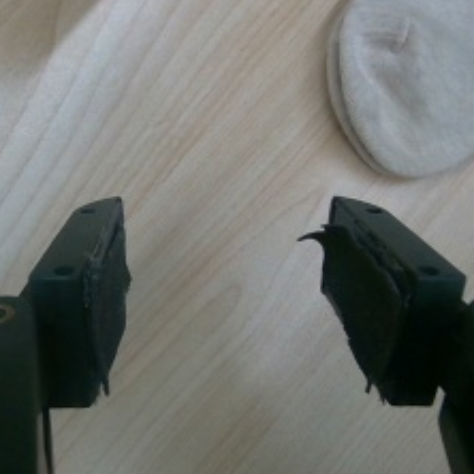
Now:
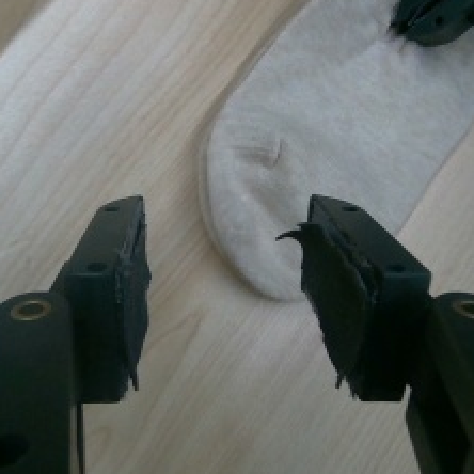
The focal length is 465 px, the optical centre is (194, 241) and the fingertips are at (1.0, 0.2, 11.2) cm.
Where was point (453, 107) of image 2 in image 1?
out of view
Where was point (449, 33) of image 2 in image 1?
out of view
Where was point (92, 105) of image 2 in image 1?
[228, 0]
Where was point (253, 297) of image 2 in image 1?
[371, 176]
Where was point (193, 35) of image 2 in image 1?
out of view
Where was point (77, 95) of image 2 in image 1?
out of view
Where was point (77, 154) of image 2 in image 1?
[213, 46]
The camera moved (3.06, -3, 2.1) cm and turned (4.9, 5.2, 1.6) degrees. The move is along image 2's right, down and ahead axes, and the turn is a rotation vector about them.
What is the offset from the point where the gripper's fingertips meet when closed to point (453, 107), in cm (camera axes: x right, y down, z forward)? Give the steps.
Same point in image 1: out of view, so can't triangulate
Estimated depth ≈ 18.9 cm
Right of the camera = (x - centre x) · depth / focal length = (453 - 194) · 18.9 / 465 = 10.5 cm
Down from the camera = (y - centre y) · depth / focal length = (107 - 241) · 18.9 / 465 = -5.4 cm
From the fingertips = (right, down, depth) - fingertips = (10.5, -5.4, 18.9) - (1.0, 0.2, 11.2) = (9.5, -5.6, 7.7) cm
Is that point where the fingertips would close? no
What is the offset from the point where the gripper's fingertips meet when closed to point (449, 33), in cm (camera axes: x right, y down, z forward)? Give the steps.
Same point in image 1: out of view, so can't triangulate
Estimated depth ≈ 17.1 cm
Right of the camera ≈ 9.5 cm
Down from the camera ≈ -7.8 cm
From the fingertips = (right, down, depth) - fingertips = (9.5, -7.8, 17.1) - (1.0, 0.2, 11.2) = (8.5, -8.0, 5.9) cm
Is that point where the fingertips would close? no
